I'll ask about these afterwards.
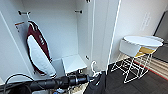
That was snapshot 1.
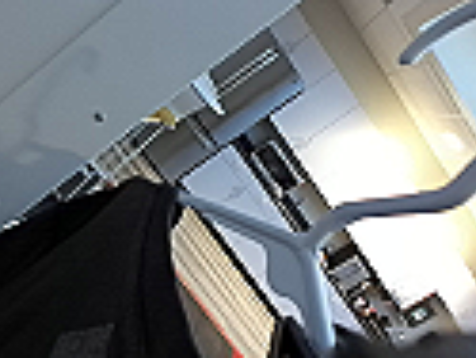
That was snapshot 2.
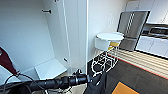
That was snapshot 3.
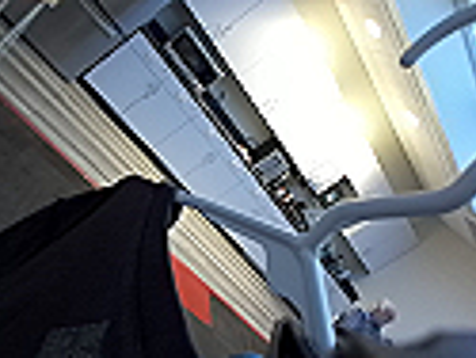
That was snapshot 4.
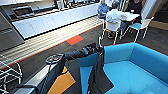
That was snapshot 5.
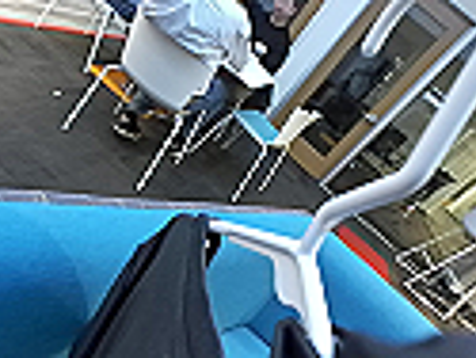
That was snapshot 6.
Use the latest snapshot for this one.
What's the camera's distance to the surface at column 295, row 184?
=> The surface at column 295, row 184 sits about 3.30m away.
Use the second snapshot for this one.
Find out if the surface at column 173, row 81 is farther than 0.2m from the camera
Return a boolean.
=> true
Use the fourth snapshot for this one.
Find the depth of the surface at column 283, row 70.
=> It's about 3.76m away.
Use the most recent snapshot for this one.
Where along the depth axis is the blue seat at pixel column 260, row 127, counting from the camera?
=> Looks like 2.39m.
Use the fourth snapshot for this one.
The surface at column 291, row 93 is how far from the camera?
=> Its depth is about 3.91m.
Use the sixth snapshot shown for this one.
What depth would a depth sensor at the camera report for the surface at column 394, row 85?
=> 3.43m, roughly.
